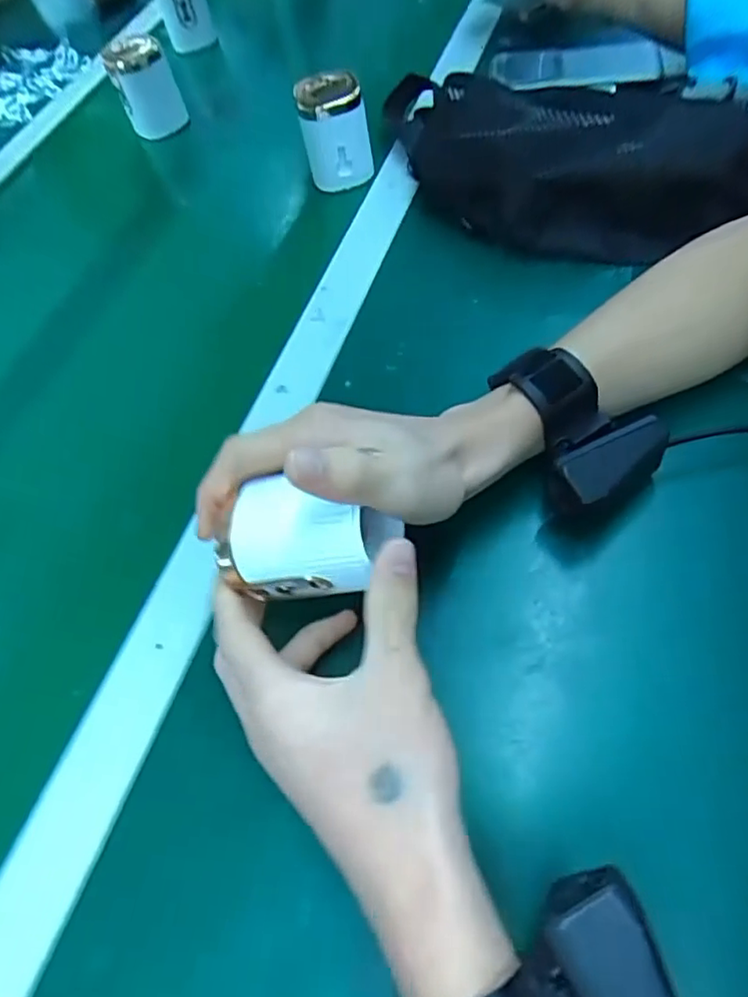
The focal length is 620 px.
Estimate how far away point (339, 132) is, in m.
0.51
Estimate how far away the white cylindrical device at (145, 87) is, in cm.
65.3
